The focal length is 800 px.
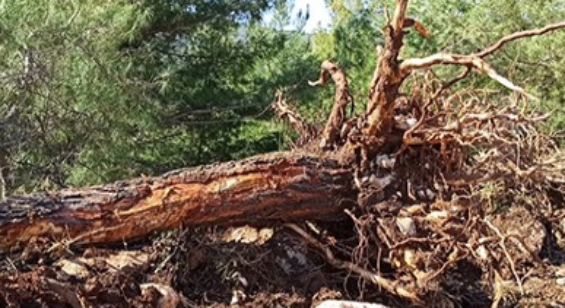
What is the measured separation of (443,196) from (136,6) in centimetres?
360

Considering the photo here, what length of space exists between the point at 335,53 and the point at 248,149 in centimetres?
333

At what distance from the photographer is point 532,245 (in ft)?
12.6

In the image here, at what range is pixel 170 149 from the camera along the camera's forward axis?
7.12 meters

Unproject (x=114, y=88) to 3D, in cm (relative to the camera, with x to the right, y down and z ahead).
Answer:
(-121, -47, 569)

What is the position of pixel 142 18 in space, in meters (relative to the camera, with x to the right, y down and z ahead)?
(-1.09, -1.06, 6.20)

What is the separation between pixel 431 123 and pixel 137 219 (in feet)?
4.25

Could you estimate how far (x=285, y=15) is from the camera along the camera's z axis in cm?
828

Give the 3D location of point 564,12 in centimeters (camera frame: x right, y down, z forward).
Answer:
(258, -129, 758)

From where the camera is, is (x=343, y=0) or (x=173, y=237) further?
(x=343, y=0)

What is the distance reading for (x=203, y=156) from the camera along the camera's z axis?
745cm

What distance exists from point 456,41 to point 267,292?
5653 millimetres

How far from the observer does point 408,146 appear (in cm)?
337

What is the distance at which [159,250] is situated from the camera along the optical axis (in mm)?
3024

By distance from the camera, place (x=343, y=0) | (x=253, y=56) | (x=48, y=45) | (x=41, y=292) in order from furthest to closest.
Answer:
1. (x=343, y=0)
2. (x=253, y=56)
3. (x=48, y=45)
4. (x=41, y=292)

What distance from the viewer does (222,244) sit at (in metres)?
3.16

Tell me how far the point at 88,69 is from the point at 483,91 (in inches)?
118

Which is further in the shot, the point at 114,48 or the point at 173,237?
the point at 114,48

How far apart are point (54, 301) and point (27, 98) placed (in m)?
2.04

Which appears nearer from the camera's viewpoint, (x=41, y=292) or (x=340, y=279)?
(x=41, y=292)

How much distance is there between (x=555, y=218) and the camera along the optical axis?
3.99 meters

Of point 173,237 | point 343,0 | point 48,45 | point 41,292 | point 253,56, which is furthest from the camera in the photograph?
point 343,0

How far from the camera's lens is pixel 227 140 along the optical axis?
24.8 feet
